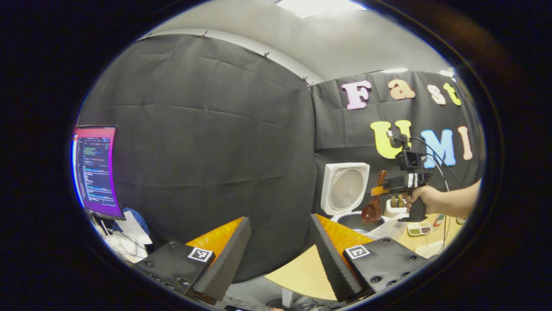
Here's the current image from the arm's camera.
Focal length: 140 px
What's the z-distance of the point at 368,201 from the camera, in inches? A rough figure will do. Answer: It's roughly 34 in from the lens.
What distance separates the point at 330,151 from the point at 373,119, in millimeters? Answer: The distance is about 512 mm.
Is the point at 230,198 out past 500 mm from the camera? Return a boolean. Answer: true
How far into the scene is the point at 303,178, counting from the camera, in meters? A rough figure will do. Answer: Roughly 1.14 m.
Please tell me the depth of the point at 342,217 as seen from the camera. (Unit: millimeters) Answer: I'd say 555 mm.
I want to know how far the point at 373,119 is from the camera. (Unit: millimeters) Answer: Somewhere near 909 mm.
